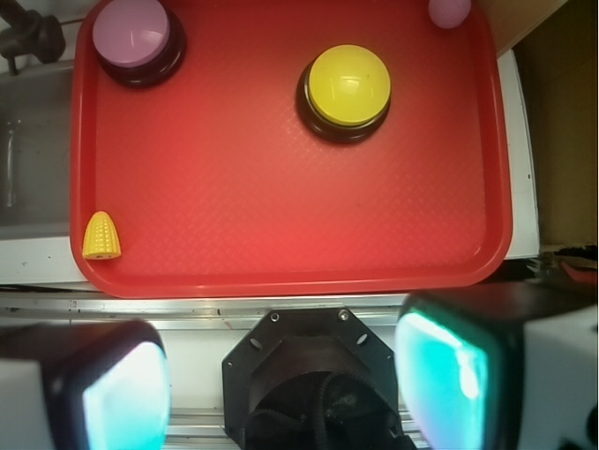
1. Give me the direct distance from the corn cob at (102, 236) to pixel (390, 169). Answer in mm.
302
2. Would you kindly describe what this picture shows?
A red tray seen from above holds a yellow and a pinkish-purple domed button, a toy corn piece and a small pink rounded object, with gripper fingers glowing blue-green below.
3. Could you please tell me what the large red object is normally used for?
Carrying or holding items
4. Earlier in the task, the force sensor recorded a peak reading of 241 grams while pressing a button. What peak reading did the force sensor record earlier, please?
241 grams
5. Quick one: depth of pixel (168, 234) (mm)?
318
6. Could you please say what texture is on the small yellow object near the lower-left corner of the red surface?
Rows of kernel-like bumps
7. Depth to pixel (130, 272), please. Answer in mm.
314
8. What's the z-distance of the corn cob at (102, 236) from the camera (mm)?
297
